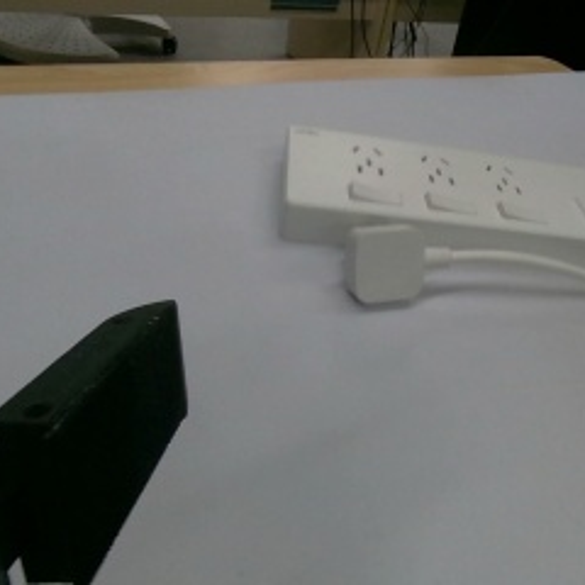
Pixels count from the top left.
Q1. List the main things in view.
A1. Power strip, plug with cable, black gripper finger, table

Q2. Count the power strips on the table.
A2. One power strip

Q3. Set the gripper width for the plug @ (386,262): how wide is it? Roughly is fine. Don't use digits.
A3. four centimetres

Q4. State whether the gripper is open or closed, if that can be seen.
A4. It can't be told for sure, because only one black finger of the gripper is in view.

